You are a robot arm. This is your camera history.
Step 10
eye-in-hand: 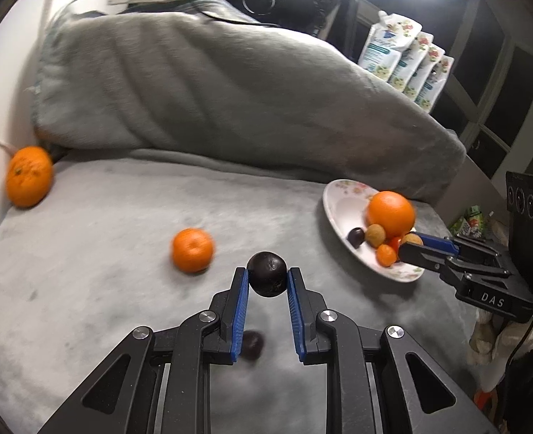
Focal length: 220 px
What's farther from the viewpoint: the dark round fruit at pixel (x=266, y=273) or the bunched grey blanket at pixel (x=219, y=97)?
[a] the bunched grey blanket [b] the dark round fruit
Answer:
[a] the bunched grey blanket
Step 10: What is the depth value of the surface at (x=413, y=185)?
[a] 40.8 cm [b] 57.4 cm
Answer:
[a] 40.8 cm
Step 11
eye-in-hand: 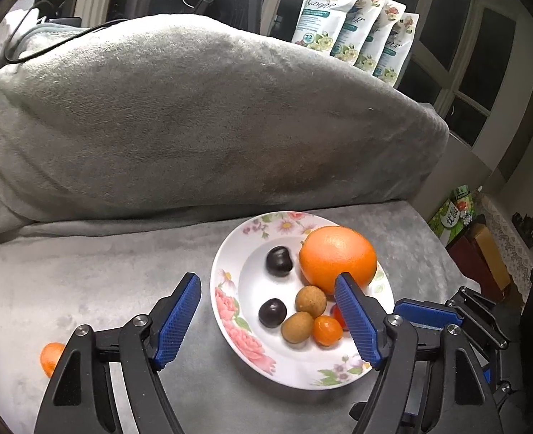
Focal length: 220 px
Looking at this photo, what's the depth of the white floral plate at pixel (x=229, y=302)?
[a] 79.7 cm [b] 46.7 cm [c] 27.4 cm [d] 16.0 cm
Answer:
[d] 16.0 cm
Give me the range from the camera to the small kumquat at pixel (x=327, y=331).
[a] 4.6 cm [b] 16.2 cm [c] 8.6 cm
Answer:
[b] 16.2 cm
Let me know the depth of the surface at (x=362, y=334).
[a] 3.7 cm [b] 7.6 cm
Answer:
[b] 7.6 cm
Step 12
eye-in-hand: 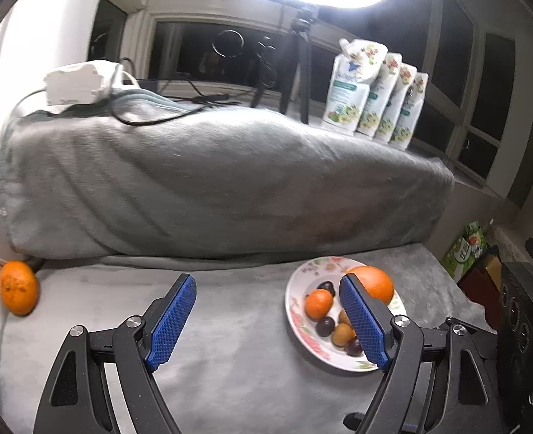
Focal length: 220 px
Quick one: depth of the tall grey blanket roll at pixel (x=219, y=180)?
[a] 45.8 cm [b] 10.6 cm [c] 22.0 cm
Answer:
[c] 22.0 cm
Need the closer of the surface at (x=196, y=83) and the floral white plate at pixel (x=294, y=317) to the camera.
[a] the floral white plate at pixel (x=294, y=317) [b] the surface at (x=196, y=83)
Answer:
[a] the floral white plate at pixel (x=294, y=317)
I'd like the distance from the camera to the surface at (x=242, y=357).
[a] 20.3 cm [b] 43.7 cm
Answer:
[a] 20.3 cm
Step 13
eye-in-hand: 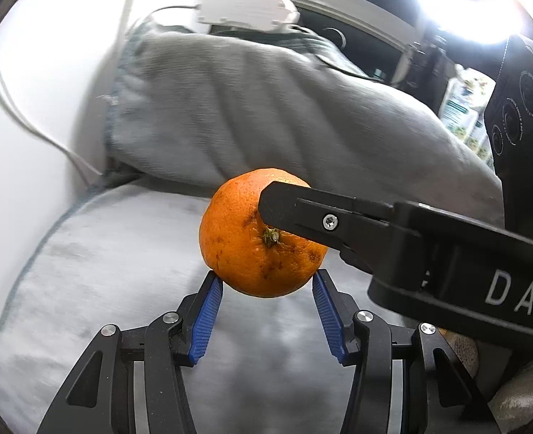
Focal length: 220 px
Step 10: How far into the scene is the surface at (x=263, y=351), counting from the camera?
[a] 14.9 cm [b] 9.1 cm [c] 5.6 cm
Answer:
[a] 14.9 cm
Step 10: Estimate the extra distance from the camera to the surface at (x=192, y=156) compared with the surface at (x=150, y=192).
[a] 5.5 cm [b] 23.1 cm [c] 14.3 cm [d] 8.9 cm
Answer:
[a] 5.5 cm
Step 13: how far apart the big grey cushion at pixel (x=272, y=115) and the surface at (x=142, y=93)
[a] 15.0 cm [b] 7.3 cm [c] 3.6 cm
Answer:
[a] 15.0 cm
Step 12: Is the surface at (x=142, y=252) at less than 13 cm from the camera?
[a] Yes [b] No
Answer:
[b] No
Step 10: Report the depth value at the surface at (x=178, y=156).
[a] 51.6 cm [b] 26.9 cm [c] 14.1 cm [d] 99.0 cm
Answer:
[b] 26.9 cm
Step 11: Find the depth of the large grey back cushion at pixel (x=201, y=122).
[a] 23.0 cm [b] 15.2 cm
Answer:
[b] 15.2 cm
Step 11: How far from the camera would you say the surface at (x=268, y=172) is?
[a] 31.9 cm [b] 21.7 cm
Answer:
[b] 21.7 cm
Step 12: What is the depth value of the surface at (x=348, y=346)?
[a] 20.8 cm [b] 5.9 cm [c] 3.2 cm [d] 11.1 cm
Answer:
[a] 20.8 cm
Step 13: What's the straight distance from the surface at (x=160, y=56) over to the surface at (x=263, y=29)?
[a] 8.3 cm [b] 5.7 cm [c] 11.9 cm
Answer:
[c] 11.9 cm
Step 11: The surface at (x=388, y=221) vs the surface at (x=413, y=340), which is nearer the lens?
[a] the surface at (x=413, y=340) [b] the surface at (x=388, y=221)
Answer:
[a] the surface at (x=413, y=340)
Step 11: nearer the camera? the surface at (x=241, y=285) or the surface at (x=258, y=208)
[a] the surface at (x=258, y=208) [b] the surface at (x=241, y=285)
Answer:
[b] the surface at (x=241, y=285)
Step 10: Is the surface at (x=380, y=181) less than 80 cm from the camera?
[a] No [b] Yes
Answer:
[b] Yes
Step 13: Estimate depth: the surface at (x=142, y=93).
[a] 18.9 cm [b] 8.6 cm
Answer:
[a] 18.9 cm
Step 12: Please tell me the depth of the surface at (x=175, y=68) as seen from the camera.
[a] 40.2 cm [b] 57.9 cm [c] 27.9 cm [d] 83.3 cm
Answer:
[d] 83.3 cm
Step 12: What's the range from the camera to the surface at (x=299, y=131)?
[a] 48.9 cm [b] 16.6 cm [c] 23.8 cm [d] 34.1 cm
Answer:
[c] 23.8 cm
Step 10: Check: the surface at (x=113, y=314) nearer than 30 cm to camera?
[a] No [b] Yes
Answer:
[b] Yes
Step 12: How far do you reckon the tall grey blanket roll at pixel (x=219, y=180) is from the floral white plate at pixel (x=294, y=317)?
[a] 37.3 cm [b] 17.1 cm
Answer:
[b] 17.1 cm
